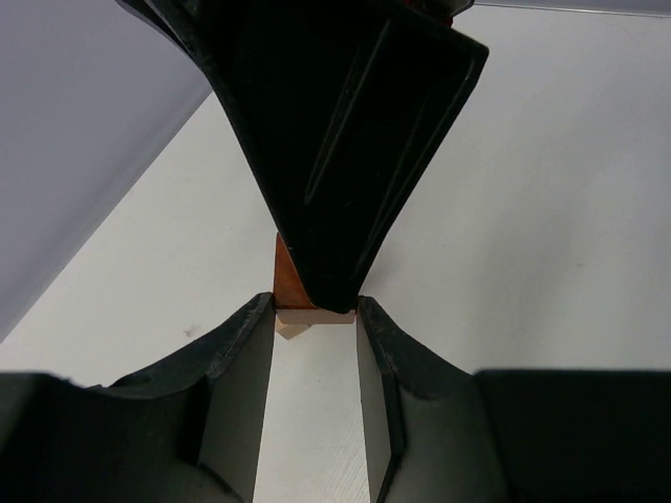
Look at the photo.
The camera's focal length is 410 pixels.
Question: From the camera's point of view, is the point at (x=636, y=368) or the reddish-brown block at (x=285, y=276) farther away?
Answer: point at (x=636, y=368)

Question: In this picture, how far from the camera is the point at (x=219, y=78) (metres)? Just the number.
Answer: 0.093

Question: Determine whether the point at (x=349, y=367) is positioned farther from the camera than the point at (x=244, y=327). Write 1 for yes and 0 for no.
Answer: 1

